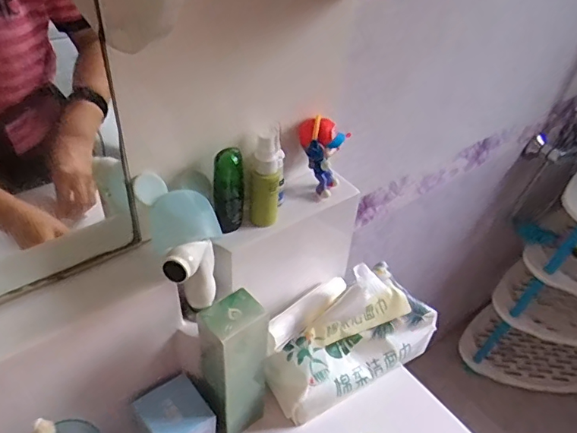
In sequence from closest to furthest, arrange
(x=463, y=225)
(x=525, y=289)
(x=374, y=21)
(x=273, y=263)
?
1. (x=374, y=21)
2. (x=273, y=263)
3. (x=463, y=225)
4. (x=525, y=289)

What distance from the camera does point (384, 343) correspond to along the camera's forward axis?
1.853ft

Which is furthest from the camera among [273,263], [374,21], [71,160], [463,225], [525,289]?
[525,289]

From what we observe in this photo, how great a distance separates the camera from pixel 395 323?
1.885ft

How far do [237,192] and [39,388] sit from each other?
0.865ft

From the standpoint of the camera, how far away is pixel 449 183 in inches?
36.61

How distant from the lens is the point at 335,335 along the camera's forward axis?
0.56m

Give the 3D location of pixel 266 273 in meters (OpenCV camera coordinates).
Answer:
(-0.028, 0.071, 0.580)

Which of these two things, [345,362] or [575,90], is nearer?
[345,362]

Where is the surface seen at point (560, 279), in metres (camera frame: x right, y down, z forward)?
(0.681, 0.163, 1.237)

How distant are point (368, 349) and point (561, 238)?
0.96 meters

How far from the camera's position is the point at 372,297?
56.9 centimetres

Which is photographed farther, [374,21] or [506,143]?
[506,143]

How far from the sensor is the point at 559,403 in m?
1.53

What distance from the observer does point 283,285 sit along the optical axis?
597mm

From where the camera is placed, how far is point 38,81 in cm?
77.7

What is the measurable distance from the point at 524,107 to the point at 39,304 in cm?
100.0

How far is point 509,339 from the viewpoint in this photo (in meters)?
1.63

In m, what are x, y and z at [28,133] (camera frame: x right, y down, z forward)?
(-0.430, -0.136, 0.782)

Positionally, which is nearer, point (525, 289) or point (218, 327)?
point (218, 327)

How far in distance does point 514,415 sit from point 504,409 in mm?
32

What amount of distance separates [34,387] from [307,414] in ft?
0.94

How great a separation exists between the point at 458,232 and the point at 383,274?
0.64m
